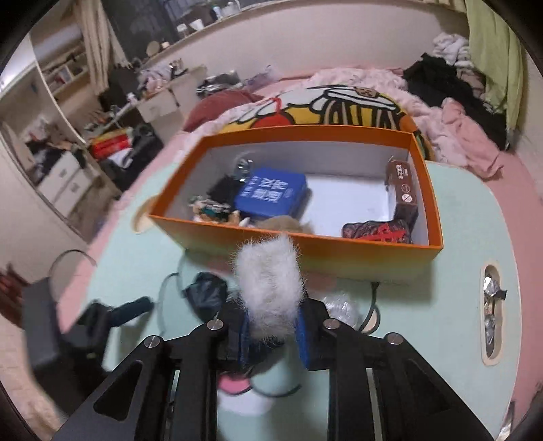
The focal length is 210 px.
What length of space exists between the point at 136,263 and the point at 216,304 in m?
0.19

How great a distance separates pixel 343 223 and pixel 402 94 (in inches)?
22.82

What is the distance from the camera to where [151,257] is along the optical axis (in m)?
0.25

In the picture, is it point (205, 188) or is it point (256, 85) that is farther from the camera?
point (256, 85)

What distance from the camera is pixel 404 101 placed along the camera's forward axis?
1.390 feet

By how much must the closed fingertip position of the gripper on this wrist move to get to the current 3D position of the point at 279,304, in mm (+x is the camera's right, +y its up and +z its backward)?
(2, 3, 37)

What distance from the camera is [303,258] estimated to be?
6.04 inches

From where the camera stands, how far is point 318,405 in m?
0.12

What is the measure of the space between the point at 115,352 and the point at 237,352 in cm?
24.2

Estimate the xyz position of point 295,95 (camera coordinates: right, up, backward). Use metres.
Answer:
(0.040, 0.226, -0.294)

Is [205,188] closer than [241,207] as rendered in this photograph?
No

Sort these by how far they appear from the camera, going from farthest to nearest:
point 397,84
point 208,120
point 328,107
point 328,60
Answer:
point 328,60 → point 208,120 → point 397,84 → point 328,107

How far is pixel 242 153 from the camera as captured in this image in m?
0.24

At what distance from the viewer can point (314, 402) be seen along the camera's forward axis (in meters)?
0.12

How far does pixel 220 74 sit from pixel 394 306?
62.78 inches

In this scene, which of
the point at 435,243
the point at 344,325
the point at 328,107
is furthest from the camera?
the point at 328,107

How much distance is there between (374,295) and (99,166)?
197.8 centimetres

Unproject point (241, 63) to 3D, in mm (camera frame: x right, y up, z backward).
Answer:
(-202, 1137, -1071)

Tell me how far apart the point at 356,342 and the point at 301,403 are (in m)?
0.11

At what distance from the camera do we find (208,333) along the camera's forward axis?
0.231 ft

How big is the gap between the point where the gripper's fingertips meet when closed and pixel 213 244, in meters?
0.08

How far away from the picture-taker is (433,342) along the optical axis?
114 mm

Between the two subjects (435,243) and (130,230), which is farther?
(130,230)

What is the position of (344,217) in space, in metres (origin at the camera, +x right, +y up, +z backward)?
(0.073, 0.015, -0.200)

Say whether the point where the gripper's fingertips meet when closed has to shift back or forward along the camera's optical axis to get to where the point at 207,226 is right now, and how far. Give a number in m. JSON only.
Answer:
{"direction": "forward", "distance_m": 0.021}

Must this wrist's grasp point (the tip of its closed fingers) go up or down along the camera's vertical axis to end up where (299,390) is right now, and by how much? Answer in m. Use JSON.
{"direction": "down", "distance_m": 0.086}

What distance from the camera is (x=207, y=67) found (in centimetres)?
112.2
